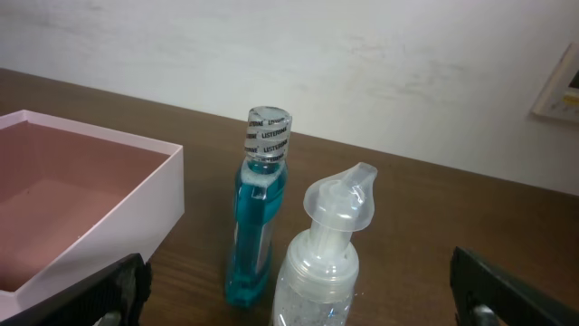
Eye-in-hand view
| the teal mouthwash bottle z-depth | 21.0 cm |
| the teal mouthwash bottle width (real) | 3.2 cm |
